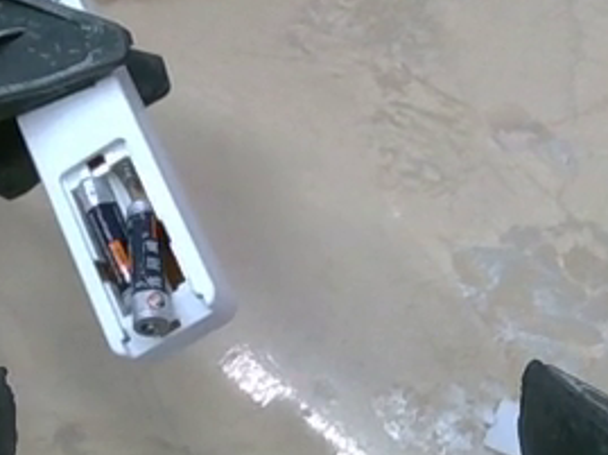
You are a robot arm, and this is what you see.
pixel (x=496, y=184) range from camera:
18.2 inches.
pixel (x=439, y=342) distance to camera:
16.5 inches.
measured depth of pixel (x=509, y=132):
18.9 inches.
pixel (x=385, y=14) vs pixel (x=588, y=243) farther:
Pixel (x=385, y=14).
more distant: pixel (x=333, y=207) or pixel (x=292, y=44):
Pixel (x=292, y=44).
